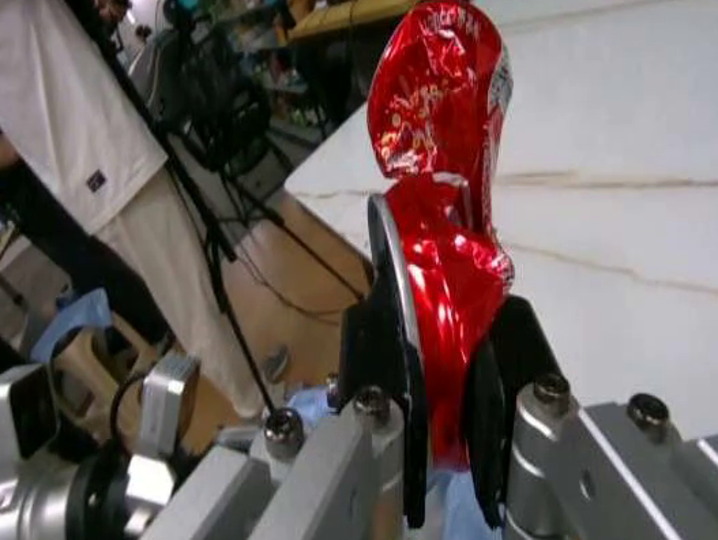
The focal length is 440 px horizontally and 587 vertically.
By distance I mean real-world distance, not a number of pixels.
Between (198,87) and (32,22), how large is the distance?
2379 millimetres

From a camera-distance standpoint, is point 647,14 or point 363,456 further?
point 647,14

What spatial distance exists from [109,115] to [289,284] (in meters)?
1.15

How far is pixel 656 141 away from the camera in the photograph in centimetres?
41.7

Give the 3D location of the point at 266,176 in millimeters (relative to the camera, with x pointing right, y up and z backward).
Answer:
(-660, 503, -3221)

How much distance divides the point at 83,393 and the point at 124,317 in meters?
0.35

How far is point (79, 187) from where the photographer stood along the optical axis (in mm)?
1215

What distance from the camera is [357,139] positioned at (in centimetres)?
80.7

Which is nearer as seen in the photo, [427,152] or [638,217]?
[427,152]

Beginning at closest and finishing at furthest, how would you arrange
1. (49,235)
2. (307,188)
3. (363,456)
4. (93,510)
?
(363,456)
(93,510)
(307,188)
(49,235)

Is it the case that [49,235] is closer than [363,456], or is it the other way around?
[363,456]

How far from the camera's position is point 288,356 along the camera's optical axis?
6.141 ft

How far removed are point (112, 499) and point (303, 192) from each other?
56.1cm

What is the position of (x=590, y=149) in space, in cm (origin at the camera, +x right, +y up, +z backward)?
(24.8, 9.7, -46.1)

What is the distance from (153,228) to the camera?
1.30m

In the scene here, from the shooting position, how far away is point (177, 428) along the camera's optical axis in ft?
0.93

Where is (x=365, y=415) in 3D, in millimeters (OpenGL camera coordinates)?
(1, -21, -83)

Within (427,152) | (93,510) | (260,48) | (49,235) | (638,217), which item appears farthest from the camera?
(260,48)

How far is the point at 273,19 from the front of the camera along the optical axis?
3.06 m

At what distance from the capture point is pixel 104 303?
2.18 m

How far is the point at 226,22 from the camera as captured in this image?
3623mm

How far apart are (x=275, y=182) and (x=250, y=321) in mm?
1086

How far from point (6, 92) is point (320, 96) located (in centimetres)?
145.2
